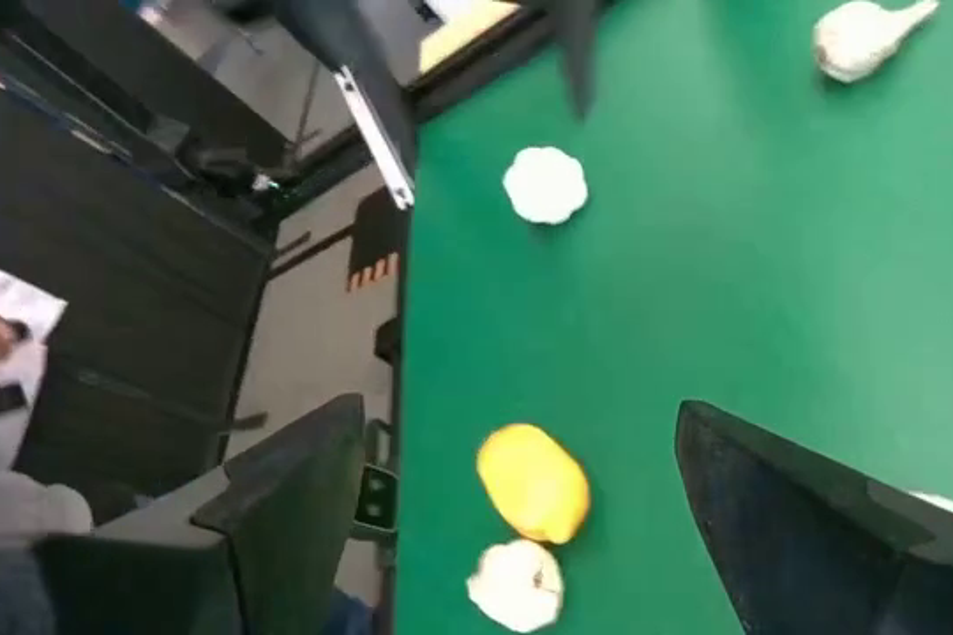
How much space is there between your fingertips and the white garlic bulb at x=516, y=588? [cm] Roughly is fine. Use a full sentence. The white garlic bulb at x=516, y=588 lies roughly 22 cm from the fingertips.
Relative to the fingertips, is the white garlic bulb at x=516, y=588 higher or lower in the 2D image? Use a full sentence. The white garlic bulb at x=516, y=588 is lower in the 2D image.
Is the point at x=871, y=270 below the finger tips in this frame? No.
